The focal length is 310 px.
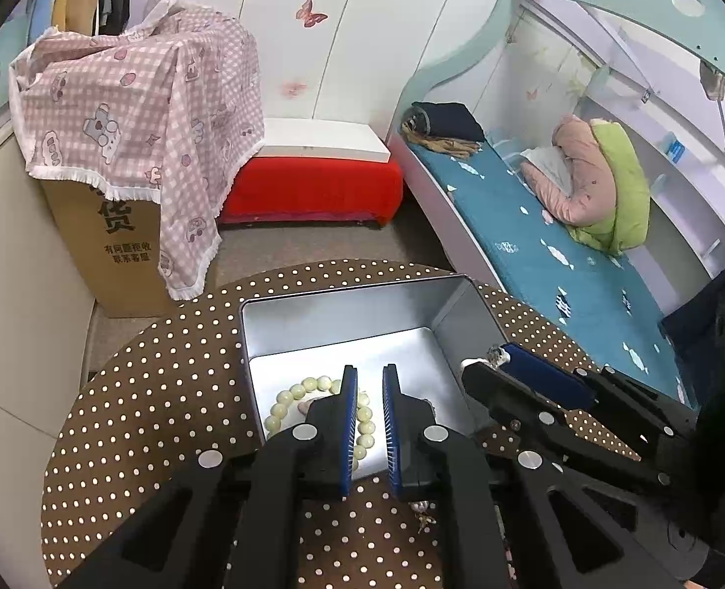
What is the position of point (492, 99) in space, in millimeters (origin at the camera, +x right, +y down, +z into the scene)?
(682, -1040, 1275)

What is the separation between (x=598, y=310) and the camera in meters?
0.84

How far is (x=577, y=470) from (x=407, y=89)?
1.49m

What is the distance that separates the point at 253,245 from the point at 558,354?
1154 mm

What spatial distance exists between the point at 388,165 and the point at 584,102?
1.47 metres

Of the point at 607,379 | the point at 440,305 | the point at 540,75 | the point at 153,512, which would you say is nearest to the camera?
the point at 153,512

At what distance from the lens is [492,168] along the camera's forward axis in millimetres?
1268

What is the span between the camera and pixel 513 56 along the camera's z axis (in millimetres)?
1060

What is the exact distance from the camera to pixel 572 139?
3.428ft

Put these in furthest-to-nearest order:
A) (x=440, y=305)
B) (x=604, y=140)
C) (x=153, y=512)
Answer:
1. (x=604, y=140)
2. (x=440, y=305)
3. (x=153, y=512)

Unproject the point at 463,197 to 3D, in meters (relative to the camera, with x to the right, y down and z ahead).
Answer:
(0.352, -0.341, 1.000)

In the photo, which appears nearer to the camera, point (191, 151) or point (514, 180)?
point (191, 151)

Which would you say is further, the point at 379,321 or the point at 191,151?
the point at 191,151

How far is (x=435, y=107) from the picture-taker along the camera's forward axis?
1.14 metres

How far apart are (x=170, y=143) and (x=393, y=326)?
50.9 cm

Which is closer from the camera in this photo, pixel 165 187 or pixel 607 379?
pixel 607 379

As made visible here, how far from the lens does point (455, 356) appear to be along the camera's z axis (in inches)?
8.49

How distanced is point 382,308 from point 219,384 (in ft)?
0.38

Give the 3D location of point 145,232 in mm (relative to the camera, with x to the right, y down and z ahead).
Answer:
(-555, -160, 630)

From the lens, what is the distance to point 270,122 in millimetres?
1098

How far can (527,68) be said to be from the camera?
43.86 inches

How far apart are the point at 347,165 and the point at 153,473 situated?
113.4 centimetres

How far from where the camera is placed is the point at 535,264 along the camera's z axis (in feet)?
2.87
